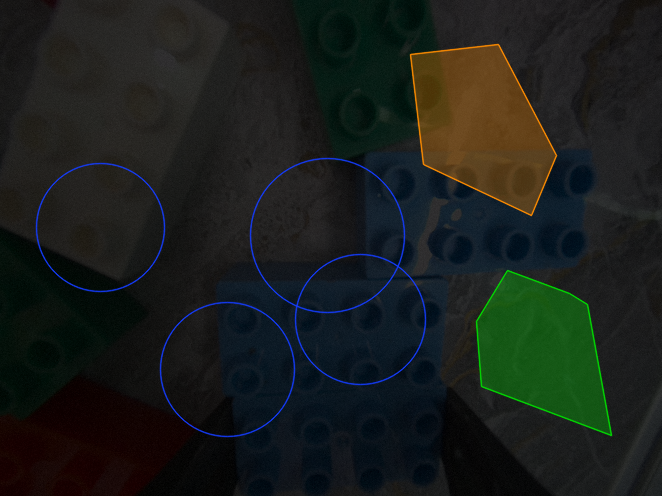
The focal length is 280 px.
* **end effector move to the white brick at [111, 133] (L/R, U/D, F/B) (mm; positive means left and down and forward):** [52, -81, 5]
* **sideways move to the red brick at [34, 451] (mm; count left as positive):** 83
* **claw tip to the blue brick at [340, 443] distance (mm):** 15
